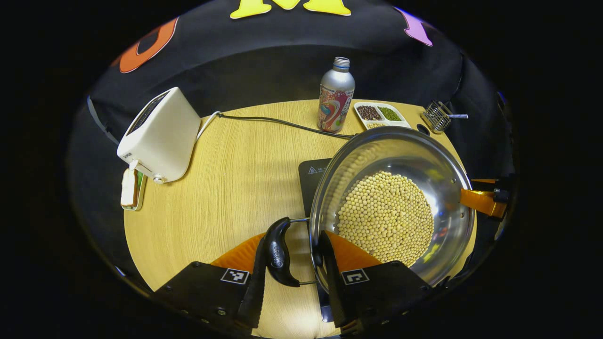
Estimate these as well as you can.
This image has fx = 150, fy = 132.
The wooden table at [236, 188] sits 26 cm from the camera.
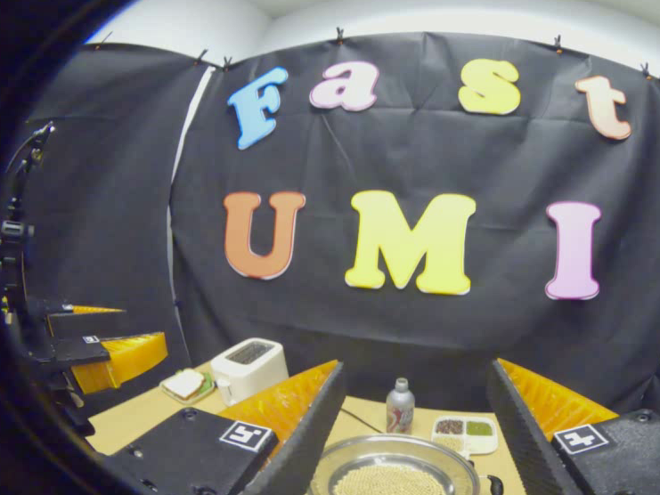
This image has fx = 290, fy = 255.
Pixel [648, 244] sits 40 cm from the camera.
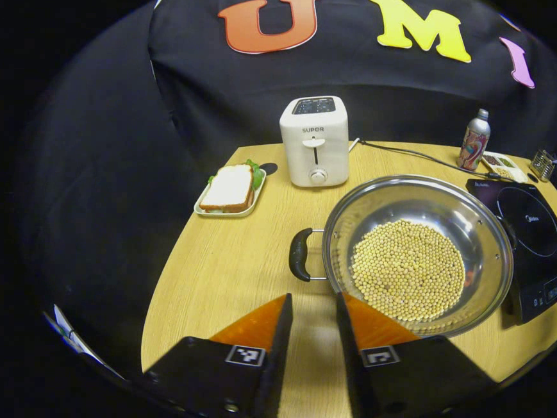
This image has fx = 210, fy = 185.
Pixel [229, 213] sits 38 cm from the camera.
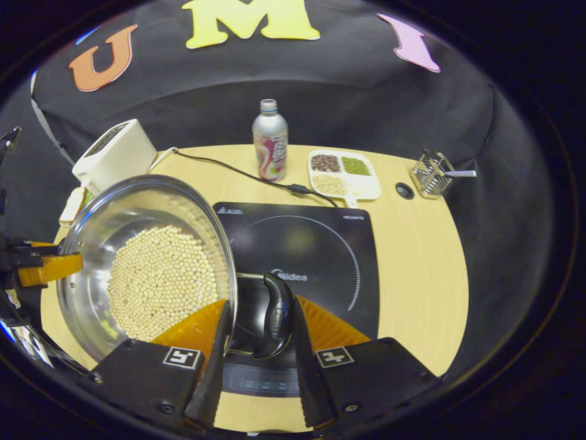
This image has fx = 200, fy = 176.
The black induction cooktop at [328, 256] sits 28 cm from the camera.
